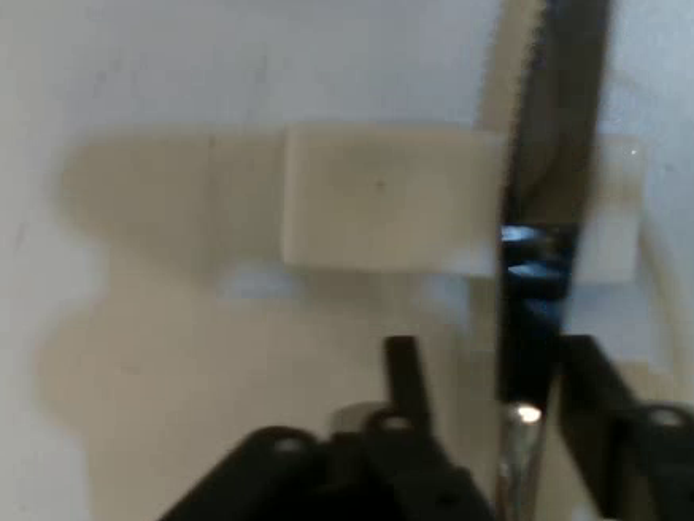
Pixel (296,359) appears at a camera distance of 22.6 centimeters.
Pixel (288,104) appears at a camera distance of 21.7 centimeters.
Pixel (16,451) appears at a camera distance of 23.6 centimeters.
Pixel (48,421) appears at a camera distance of 23.4 centimeters.
Pixel (40,192) appears at a camera distance of 22.6 centimeters.
Pixel (451,169) appears at a camera distance of 20.7 centimeters.
The distance from the camera to pixel (542,145) is 19.9 centimeters.
